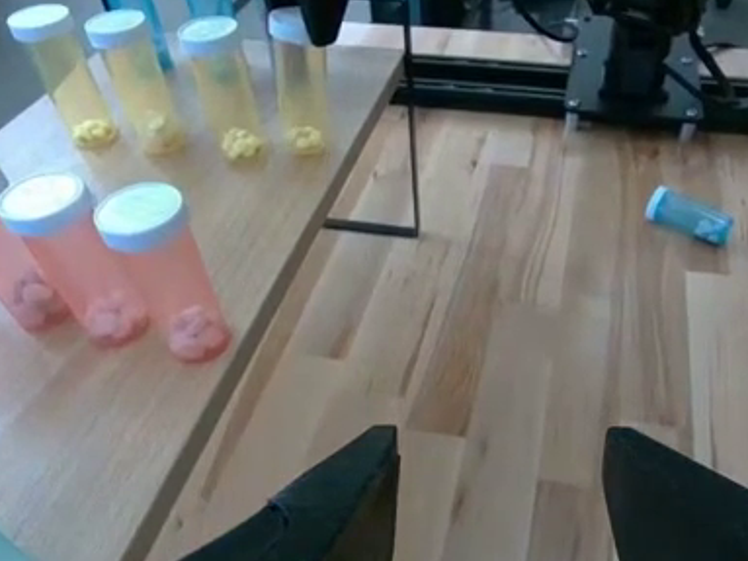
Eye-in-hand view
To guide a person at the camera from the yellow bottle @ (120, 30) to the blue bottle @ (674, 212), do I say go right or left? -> right
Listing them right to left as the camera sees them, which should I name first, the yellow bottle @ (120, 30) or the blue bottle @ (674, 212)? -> the blue bottle
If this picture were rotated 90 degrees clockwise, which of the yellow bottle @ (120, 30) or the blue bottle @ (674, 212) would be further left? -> the blue bottle
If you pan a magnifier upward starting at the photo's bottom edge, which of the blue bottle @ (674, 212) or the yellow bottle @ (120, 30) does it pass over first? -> the blue bottle
